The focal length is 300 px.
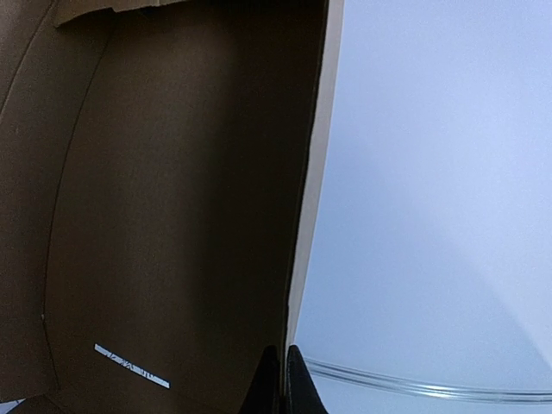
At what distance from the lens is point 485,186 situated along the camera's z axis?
516 millimetres

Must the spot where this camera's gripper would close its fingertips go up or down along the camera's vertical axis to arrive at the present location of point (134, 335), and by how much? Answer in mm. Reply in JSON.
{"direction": "down", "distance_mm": 34}

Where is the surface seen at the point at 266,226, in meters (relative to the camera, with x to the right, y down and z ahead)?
(-0.005, 0.011, 0.149)

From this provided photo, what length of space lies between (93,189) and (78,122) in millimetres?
57

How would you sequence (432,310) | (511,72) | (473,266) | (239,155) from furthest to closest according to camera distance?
(432,310), (473,266), (511,72), (239,155)

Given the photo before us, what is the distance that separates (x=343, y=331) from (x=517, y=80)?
734 mm

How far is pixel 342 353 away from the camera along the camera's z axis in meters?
0.722

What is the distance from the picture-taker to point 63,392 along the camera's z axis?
17.0 centimetres

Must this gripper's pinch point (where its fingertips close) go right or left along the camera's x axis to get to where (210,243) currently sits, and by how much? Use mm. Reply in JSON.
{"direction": "left", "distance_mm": 38}

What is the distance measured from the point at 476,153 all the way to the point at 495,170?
5.8cm

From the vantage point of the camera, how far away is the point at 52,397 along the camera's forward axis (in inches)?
6.42

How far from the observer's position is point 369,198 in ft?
2.049

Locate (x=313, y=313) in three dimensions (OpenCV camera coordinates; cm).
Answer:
(9.5, 28.3, 73.4)

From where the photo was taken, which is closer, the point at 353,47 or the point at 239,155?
the point at 239,155

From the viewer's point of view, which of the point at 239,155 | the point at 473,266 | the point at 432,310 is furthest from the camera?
the point at 432,310

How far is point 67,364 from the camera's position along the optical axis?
175mm

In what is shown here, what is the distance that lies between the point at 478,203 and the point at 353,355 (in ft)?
1.652

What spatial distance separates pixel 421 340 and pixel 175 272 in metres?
0.698

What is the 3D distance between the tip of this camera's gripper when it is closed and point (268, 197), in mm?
81

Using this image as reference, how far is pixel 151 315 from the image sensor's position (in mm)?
164

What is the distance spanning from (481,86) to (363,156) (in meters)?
0.311

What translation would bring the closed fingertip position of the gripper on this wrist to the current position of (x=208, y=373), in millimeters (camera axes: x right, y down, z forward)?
(-42, 47, 60)

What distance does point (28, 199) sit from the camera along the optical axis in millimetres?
156

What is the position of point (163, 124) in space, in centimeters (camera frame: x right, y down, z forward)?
(-7.0, -5.0, 16.8)

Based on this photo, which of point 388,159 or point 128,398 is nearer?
point 128,398

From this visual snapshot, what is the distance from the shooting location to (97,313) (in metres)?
0.174

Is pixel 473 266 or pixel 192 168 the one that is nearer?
pixel 192 168
